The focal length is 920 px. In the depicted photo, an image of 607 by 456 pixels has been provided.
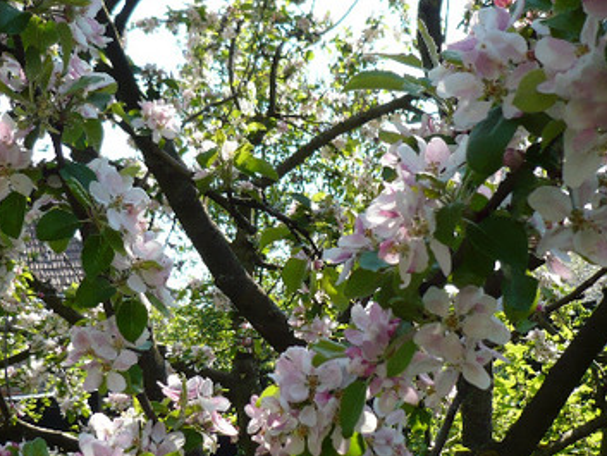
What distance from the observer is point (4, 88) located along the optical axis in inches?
56.9

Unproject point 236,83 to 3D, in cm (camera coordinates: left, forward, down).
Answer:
(47, 648, -100)

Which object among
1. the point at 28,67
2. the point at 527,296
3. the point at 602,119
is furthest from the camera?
the point at 28,67

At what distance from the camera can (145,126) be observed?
8.70 ft

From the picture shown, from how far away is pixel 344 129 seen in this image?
4.23 metres

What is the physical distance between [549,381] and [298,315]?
2.58 feet

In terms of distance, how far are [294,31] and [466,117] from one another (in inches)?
189

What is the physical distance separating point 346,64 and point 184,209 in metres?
4.06

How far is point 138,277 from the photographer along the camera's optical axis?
149 cm

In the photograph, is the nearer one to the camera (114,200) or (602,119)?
(602,119)

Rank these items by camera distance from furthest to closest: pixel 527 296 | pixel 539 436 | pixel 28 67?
1. pixel 539 436
2. pixel 28 67
3. pixel 527 296

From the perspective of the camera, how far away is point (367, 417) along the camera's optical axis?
136cm

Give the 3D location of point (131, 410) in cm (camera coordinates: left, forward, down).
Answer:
(41, 217, 44)

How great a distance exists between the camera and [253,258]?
394 cm

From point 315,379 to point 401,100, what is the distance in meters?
2.98

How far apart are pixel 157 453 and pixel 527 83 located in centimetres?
103

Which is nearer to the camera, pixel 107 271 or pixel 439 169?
pixel 439 169

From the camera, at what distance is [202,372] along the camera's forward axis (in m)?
4.12

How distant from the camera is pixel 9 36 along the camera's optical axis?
1.53 m

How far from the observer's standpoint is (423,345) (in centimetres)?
114

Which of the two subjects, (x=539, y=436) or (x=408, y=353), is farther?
(x=539, y=436)

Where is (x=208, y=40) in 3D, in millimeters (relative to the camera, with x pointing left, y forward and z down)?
(602, 5917, -1187)

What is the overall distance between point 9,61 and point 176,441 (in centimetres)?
73
